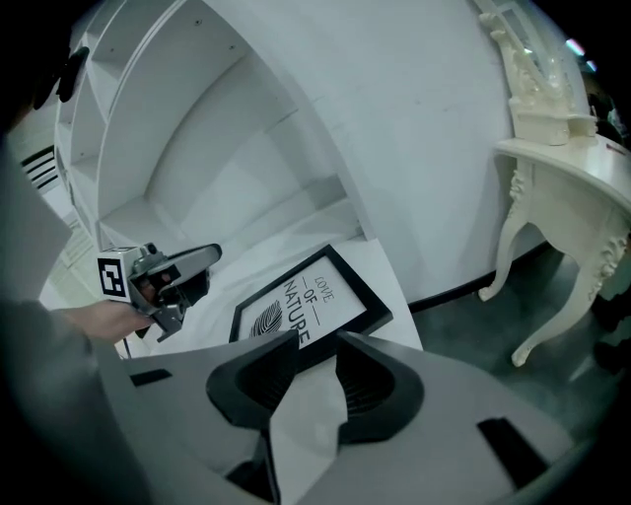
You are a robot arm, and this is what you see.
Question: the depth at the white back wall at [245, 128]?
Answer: Around 12.1 in.

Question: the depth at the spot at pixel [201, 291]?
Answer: Around 8.2 in.

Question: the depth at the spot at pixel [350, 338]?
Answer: Around 3.4 in.

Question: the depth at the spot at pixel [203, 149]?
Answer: Around 13.2 in.

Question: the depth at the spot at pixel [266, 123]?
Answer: Around 11.9 in.

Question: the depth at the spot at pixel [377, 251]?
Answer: Around 7.7 in.

